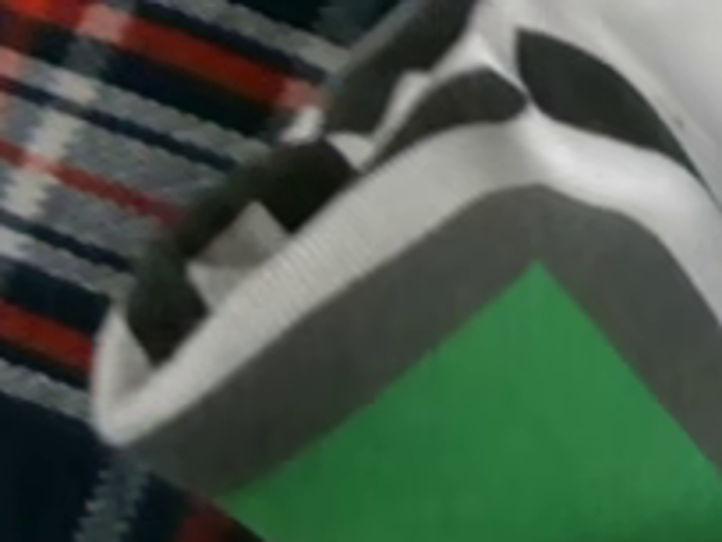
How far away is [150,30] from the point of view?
0.503 feet

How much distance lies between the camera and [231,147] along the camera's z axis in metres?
0.148

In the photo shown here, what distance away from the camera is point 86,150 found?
0.505ft

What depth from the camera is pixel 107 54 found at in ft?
0.508

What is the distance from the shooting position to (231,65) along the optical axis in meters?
0.150

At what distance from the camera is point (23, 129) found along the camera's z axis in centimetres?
15.8

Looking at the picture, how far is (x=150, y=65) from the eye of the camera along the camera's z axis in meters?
0.153

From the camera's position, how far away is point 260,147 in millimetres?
147

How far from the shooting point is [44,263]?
0.505 feet
